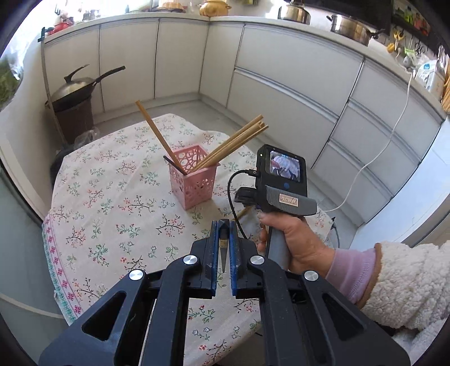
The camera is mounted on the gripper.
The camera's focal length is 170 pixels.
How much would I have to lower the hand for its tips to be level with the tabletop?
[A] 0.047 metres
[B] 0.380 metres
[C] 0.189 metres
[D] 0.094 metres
C
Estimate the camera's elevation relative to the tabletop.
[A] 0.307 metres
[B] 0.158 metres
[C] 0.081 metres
A
